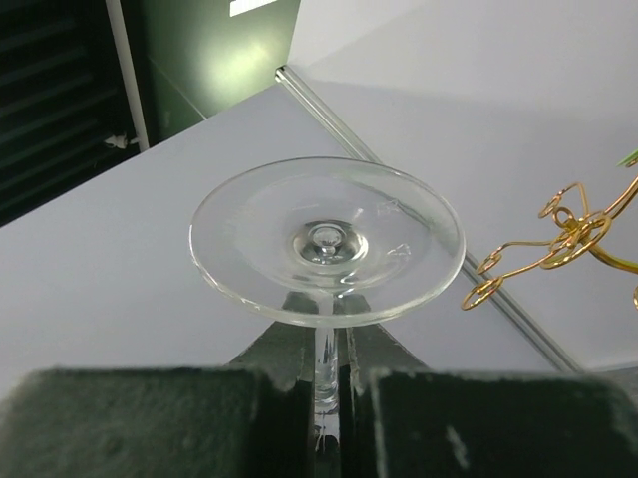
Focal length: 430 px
Distance to the spot at pixel 49,232 exceeds distance to the spot at pixel 291,340 by how much (cm)?

About 69 centimetres

Distance to the spot at pixel 231,59 exceeds distance to the spot at pixel 415,93 by how much (cm)?

About 72 centimetres

Distance to the spot at pixel 85,84 exceeds distance to the spot at pixel 485,241 by how much (cm)?

About 122 centimetres

Estimate the distance between the camera and the spot at pixel 604,128. Use cm.

About 58 centimetres

Tell me how far it is between the spot at pixel 485,241 and the spot at pixel 415,93. Use cm.

About 33 centimetres

How far is the spot at pixel 291,340 away from the spot at pixel 85,84 (cm)?

About 241 centimetres

